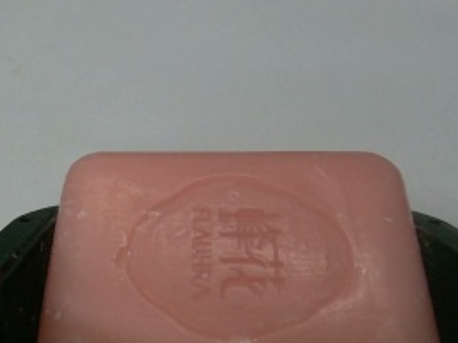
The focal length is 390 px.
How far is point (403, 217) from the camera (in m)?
0.079
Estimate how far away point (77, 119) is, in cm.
25.3
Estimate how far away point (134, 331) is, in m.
0.070
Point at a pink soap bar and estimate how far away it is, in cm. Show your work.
Pixel: (236, 288)
Edge pixels: (48, 277), (423, 277)
Size in pixels = 423 - 48 = 375 px
Real size ≈ 7.4 cm
Distance = focal length × real size / size in pixels = 390 × 7.4 / 375 = 7.7 cm
